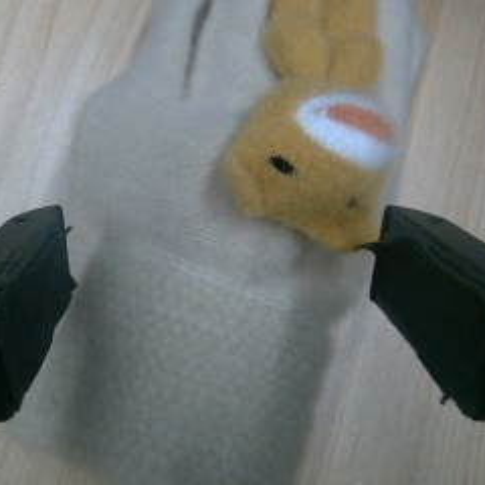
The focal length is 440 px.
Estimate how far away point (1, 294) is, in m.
0.068
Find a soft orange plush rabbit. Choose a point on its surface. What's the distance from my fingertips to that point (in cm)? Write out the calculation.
Where the fingertips would meet: at (211, 223), depth: about 10.8 cm
Soft orange plush rabbit: at (310, 152), depth: about 9.3 cm
Ahead = object depth - fingertip depth = 9.3 - 10.8 = -1.5 cm
Right of the fingertips: about 2.0 cm
Down from the fingertips: about -1.5 cm
Total distance = sqrt(ahead^2 + right^2 + down^2) = sqrt((-1.5)^2 + 2.0^2 + (-1.5)^2) = 2.9 cm
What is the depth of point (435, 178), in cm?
16.0
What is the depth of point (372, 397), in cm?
13.9
